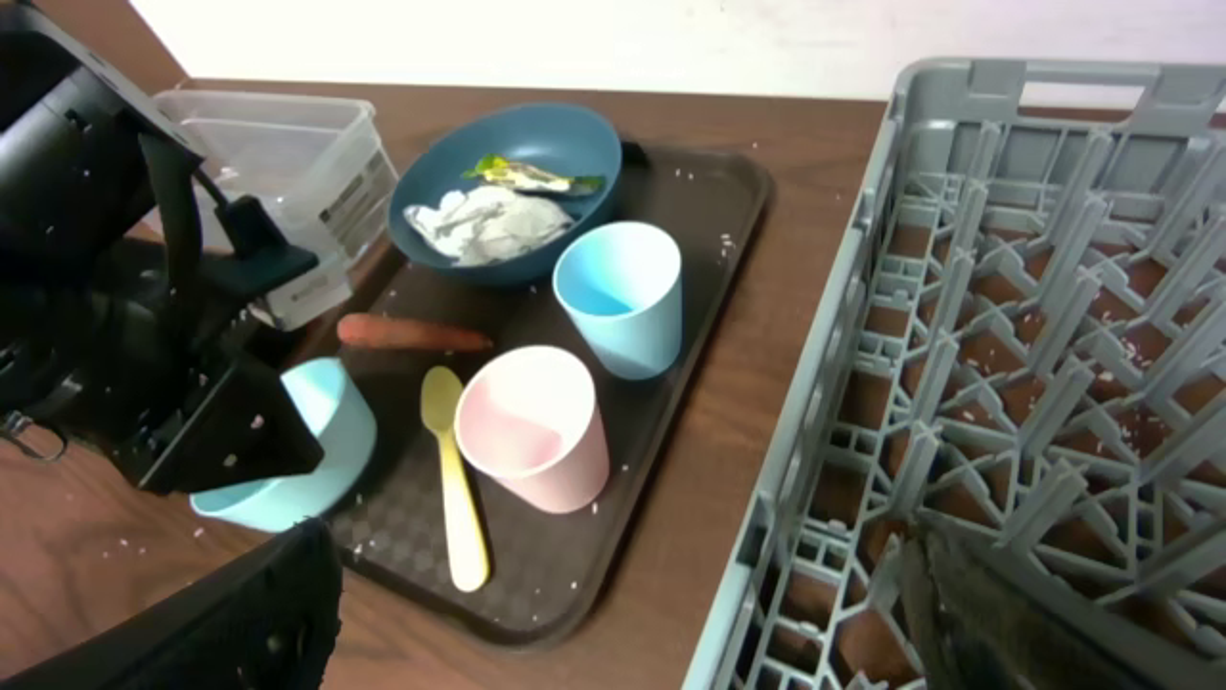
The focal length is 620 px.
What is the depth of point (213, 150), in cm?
70.2
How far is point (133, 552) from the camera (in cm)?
43.1
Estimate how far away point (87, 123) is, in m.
0.211
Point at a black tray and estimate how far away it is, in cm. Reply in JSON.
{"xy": [696, 192], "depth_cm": 51.5}
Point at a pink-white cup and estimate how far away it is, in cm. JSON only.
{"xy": [529, 428], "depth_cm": 36.8}
